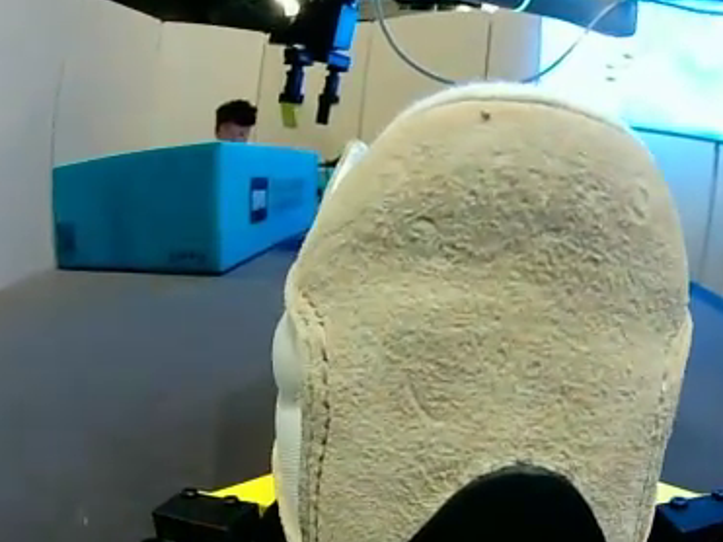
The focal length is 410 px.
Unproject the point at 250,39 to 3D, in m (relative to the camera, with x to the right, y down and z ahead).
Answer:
(-0.868, -1.620, 2.530)

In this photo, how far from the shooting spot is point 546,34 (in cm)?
159.4

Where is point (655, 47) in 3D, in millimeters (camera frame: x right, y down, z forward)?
(1128, -990, 1205)

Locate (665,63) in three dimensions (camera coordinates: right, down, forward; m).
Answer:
(1.158, -0.913, 1.191)

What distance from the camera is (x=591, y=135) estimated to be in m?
0.047

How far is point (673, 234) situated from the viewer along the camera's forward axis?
0.046 m

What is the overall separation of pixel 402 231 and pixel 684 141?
7.683 feet

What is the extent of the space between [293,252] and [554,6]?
602 millimetres

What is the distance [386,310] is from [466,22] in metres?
2.494

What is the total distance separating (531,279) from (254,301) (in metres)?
0.326

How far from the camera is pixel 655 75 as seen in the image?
123.6 cm

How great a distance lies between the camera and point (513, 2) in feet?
1.847

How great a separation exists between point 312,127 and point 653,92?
1.993 m

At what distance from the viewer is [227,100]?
252.3 centimetres

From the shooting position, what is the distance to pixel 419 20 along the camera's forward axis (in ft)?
7.104

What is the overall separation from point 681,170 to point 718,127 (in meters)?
0.683

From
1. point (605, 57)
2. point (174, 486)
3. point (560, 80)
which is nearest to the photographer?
point (174, 486)

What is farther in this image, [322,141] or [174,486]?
[322,141]

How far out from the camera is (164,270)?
17.33 inches

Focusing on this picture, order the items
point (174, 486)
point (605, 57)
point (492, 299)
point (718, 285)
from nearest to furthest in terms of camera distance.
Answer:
point (492, 299), point (174, 486), point (605, 57), point (718, 285)

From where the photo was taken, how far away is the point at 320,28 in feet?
1.575

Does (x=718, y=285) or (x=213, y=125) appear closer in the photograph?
(x=718, y=285)

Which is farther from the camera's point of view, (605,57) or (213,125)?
(213,125)
